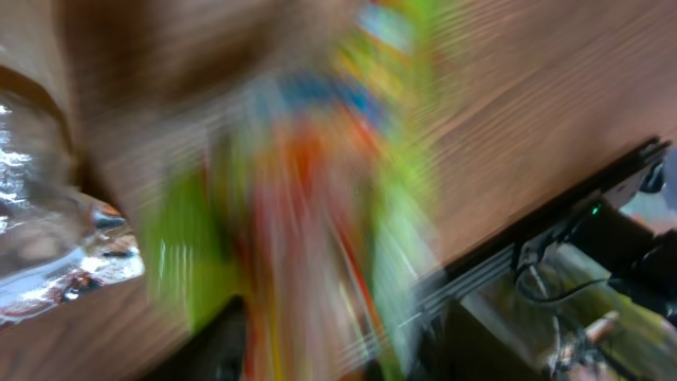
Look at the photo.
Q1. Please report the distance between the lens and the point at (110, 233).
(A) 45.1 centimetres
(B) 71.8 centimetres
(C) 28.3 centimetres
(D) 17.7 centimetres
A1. D

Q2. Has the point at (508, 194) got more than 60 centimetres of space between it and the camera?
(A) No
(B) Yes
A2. A

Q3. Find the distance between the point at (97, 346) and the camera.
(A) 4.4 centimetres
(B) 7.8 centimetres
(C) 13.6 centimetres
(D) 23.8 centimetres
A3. D

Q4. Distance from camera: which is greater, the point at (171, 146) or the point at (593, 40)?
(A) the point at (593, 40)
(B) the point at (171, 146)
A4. A

